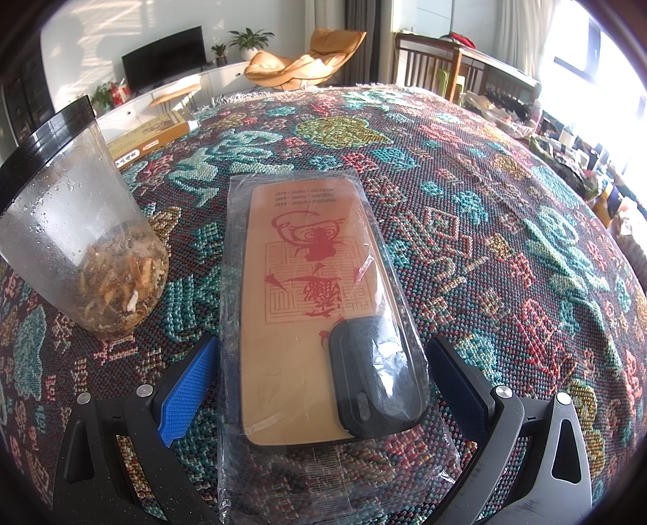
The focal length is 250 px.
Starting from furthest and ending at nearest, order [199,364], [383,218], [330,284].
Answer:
[383,218] → [330,284] → [199,364]

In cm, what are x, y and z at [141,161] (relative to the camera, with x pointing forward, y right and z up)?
(24.2, -23.3, 13.9)

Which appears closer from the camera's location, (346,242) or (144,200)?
(346,242)

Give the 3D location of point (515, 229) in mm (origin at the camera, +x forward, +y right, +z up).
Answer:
(158, 159, 32)

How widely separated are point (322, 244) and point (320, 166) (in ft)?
0.355

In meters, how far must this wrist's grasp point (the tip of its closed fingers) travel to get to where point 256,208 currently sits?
0.082

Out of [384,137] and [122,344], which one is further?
[384,137]

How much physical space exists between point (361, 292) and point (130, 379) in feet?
0.427

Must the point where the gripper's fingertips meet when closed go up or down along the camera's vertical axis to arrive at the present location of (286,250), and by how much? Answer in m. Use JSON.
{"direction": "up", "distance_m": 0.045}

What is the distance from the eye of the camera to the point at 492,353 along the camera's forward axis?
105mm

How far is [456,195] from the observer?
180mm

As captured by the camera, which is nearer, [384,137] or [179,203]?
[179,203]

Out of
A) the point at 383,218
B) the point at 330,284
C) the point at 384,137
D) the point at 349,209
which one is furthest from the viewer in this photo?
the point at 384,137

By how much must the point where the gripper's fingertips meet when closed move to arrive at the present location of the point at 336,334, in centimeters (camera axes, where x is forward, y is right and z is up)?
(-3.6, 0.5, 1.1)

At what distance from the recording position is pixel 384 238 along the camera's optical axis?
5.96 inches

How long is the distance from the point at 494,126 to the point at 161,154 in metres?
0.526

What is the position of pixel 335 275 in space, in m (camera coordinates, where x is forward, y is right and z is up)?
(0.110, 0.006, -0.003)

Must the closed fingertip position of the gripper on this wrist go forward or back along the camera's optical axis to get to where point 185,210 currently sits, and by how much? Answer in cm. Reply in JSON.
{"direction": "forward", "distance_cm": 4.1}

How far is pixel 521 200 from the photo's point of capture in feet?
0.598

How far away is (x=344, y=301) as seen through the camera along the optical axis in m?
0.102

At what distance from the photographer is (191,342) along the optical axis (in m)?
0.111

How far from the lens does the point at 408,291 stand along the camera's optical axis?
0.129 meters

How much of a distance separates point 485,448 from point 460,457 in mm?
54

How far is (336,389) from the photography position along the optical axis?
82 mm

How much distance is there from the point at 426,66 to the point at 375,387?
2207 millimetres

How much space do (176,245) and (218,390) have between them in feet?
0.339

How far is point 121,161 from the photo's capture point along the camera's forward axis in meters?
0.235
